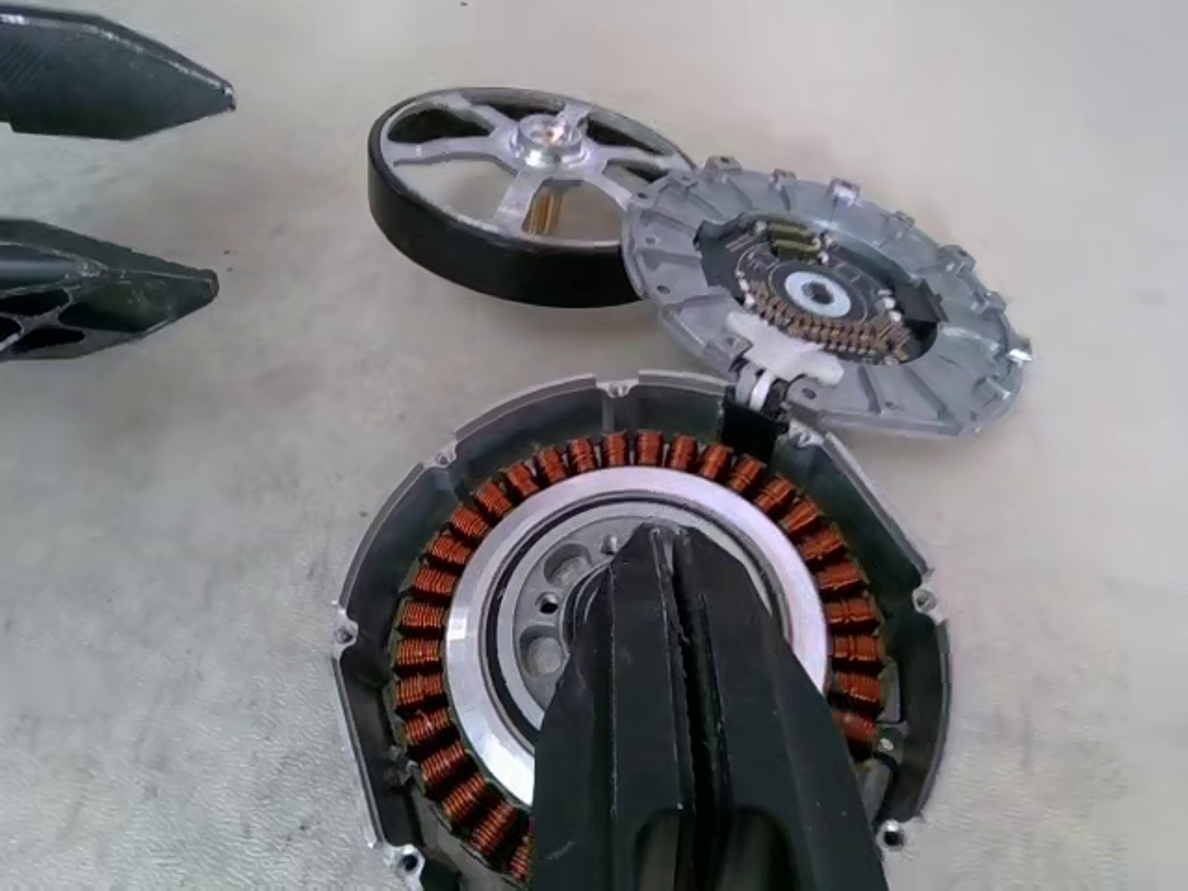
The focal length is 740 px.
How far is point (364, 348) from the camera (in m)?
0.178
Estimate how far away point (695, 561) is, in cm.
8.4
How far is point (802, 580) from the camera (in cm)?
11.4
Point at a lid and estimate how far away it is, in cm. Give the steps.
Pixel: (810, 292)
Edges: (624, 254), (1029, 348)
Size in the image = sqrt((1029 - 624)^2 + (348 - 254)^2) = 416 px
Actual size ≈ 8.9 cm
Distance = focal length * actual size / size in the image = 740 * 8.9 / 416 = 15.8 cm
